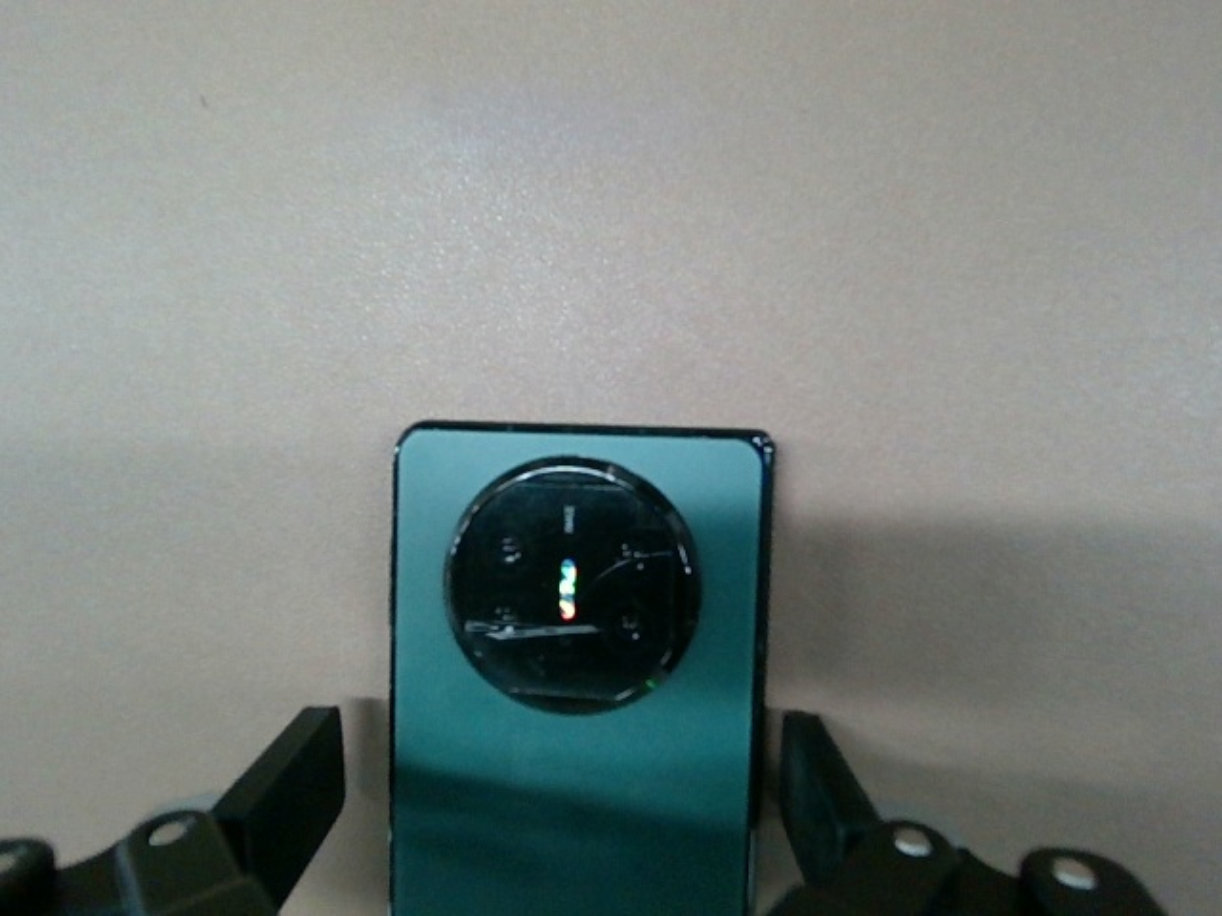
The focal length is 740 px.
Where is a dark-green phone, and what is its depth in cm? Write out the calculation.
Position in the image: (573, 764)
Edge pixels: (393, 668), (763, 676)
Apparent size = sqrt((763 - 393)^2 + (676 - 668)^2) = 370 px
Actual size ≈ 7.1 cm
Distance = focal length * actual size / apparent size = 740 * 7.1 / 370 = 14.2 cm
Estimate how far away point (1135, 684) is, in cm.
13.6
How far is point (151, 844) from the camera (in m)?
0.10
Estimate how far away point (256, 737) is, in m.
0.16
